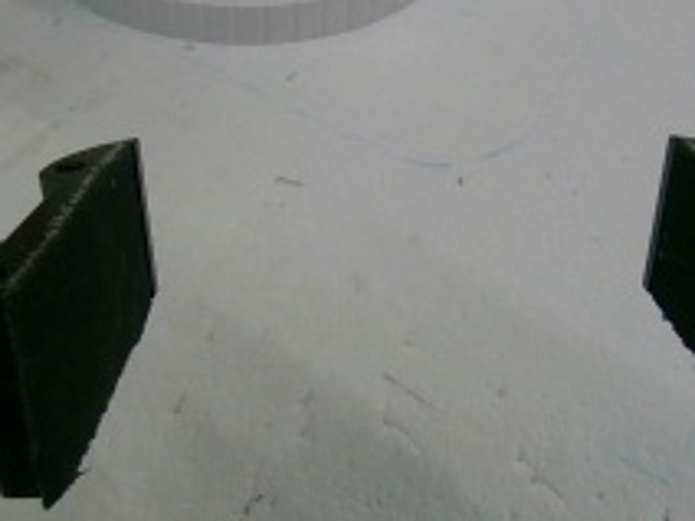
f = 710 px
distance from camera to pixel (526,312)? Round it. 18 cm
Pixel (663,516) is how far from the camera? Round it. 15 cm
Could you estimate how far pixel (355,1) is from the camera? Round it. 24 cm
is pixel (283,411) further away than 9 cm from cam Yes
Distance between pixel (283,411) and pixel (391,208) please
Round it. 7 cm
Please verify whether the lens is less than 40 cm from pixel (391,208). Yes
